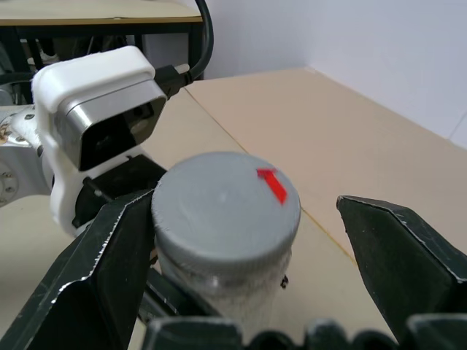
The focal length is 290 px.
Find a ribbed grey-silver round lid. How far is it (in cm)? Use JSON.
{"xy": [222, 222], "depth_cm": 8.6}
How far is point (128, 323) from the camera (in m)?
0.069
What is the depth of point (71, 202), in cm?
14.6
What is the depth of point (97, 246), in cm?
6.2
